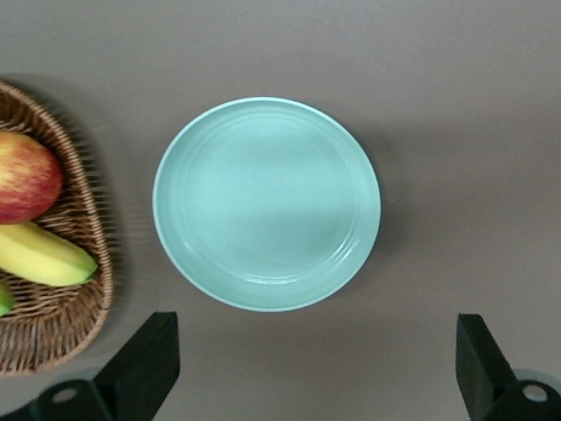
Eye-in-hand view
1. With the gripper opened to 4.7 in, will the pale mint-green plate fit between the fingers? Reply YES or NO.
NO
